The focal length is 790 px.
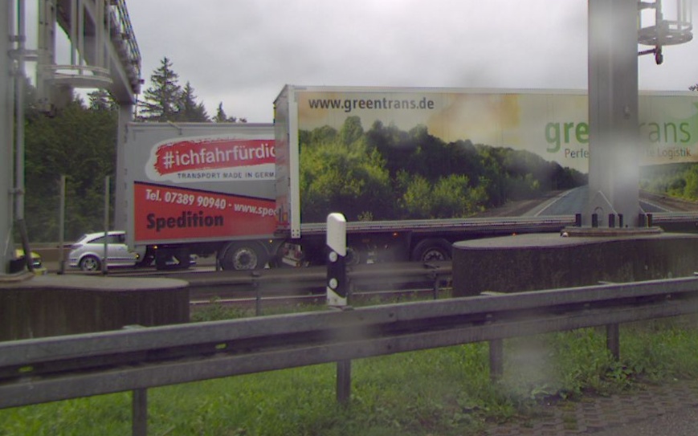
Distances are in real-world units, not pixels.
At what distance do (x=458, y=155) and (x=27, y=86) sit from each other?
9427 millimetres

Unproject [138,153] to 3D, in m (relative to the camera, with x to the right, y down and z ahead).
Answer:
(-5.07, -1.53, 19.48)

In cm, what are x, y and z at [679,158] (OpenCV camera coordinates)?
(748, -128, 1741)

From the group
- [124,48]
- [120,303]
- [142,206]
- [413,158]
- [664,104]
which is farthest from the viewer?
[124,48]

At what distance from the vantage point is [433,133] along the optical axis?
16.2 m

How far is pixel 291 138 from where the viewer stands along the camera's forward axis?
15.7 m

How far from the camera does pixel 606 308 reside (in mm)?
6098

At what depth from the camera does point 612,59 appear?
9033 millimetres

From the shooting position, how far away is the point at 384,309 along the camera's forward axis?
1149cm

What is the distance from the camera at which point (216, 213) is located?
1986 centimetres

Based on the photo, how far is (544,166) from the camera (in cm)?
1672

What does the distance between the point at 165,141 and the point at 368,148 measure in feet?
19.9

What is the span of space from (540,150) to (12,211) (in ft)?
35.9

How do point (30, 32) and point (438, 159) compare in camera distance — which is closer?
point (30, 32)

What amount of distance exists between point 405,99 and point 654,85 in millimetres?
5852

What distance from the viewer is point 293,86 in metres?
15.7

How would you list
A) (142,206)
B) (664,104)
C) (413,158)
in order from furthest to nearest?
(142,206)
(664,104)
(413,158)

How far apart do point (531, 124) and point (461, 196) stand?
7.17ft

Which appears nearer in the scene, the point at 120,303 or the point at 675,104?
the point at 120,303

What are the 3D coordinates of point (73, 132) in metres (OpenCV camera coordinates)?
(-27.66, -8.42, 81.44)

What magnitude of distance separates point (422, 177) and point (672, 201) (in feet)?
19.3

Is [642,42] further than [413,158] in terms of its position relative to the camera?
No

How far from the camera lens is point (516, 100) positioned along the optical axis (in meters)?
16.6
